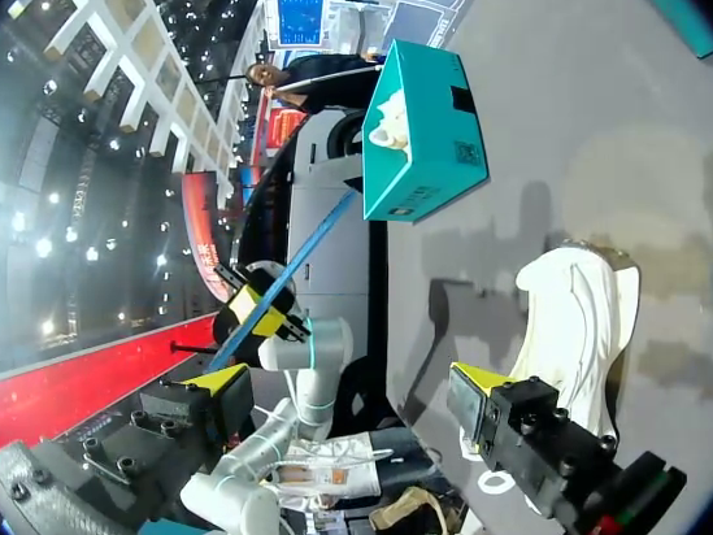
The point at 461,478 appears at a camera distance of 40 cm.
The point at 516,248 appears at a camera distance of 35 cm.
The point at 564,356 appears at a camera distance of 20 cm.
